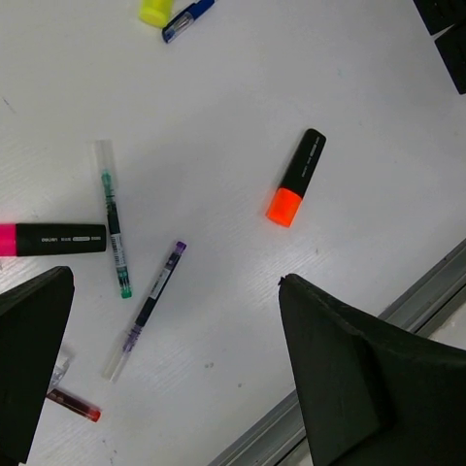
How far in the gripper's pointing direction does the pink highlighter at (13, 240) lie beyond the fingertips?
About 4.3 in.

